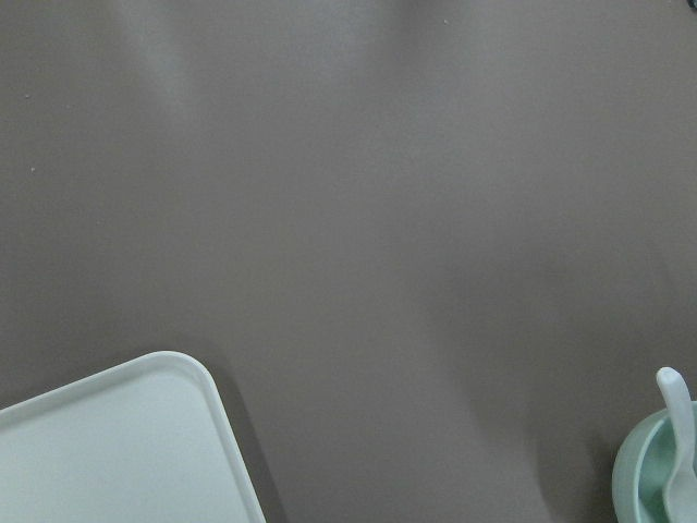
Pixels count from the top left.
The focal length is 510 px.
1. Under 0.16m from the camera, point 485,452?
no
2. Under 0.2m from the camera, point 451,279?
no
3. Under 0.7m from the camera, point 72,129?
yes
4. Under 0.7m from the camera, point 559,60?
yes
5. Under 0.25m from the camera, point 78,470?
no
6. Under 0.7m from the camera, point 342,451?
yes
